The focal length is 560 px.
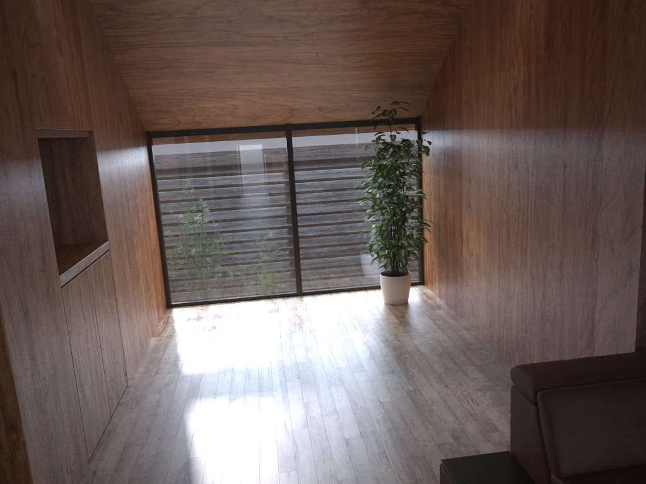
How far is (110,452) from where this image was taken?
2.73m

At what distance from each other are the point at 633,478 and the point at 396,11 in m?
3.04

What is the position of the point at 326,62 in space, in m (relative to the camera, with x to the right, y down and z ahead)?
(-0.04, -1.35, 4.13)

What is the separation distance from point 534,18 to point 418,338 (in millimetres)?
2178

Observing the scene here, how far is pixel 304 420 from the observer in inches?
116

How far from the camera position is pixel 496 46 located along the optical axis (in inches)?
132

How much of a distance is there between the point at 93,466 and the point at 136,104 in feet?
9.10

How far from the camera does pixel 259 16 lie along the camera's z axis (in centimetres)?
361

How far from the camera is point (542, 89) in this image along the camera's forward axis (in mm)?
2863

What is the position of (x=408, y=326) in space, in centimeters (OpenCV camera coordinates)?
(58, 62, 422)

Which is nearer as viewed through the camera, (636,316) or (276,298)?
(636,316)

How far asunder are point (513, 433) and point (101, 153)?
267 centimetres

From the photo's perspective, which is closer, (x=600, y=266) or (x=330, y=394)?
(x=600, y=266)

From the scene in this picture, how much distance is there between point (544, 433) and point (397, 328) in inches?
90.2

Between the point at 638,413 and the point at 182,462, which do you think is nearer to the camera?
the point at 638,413

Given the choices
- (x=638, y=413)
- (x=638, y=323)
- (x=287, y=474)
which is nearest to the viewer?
(x=638, y=413)

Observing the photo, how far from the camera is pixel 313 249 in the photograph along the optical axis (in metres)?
5.13

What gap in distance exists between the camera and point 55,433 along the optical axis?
2295 millimetres

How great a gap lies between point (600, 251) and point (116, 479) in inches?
94.1

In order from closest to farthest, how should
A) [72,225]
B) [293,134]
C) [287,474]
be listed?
[287,474]
[72,225]
[293,134]

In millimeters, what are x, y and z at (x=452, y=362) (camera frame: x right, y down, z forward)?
(765, 742, 3550)

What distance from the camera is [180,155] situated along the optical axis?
481 cm

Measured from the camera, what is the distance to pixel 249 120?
4731mm
